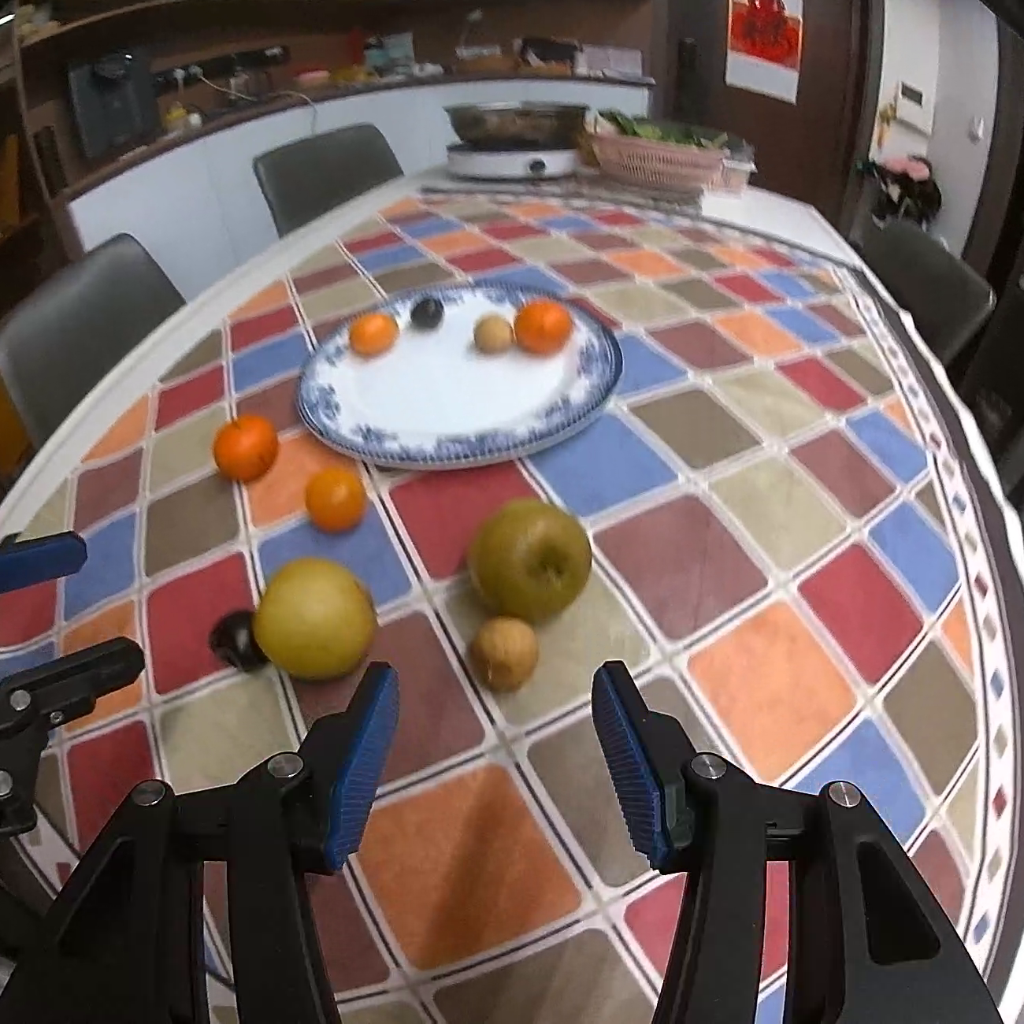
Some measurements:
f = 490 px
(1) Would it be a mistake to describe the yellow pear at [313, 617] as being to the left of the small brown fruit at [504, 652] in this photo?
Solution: no
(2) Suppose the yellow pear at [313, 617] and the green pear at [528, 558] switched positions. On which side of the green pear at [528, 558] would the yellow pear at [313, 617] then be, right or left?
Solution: right
